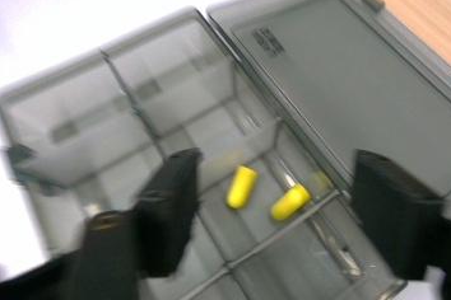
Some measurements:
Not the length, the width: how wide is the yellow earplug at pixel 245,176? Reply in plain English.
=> I'd say 1.2 centimeters.
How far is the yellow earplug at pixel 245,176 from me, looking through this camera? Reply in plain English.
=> The camera is 16.5 centimeters from the yellow earplug at pixel 245,176.
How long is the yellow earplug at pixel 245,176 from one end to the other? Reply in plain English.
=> Around 2.5 centimeters, longest side.
